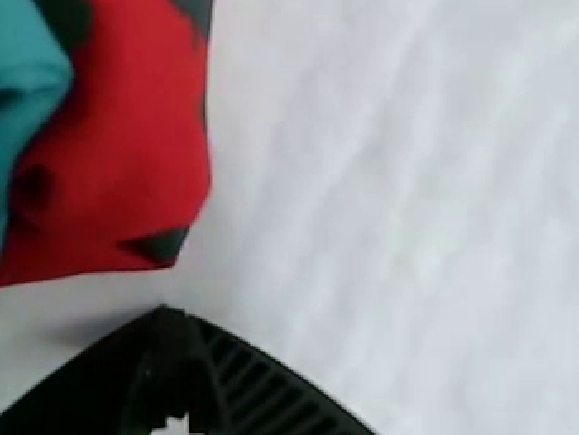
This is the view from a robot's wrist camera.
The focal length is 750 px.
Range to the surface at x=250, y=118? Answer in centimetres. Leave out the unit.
11.1
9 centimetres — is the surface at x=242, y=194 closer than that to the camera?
no
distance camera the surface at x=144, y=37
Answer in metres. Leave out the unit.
0.084
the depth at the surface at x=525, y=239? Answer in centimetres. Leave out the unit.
11.9
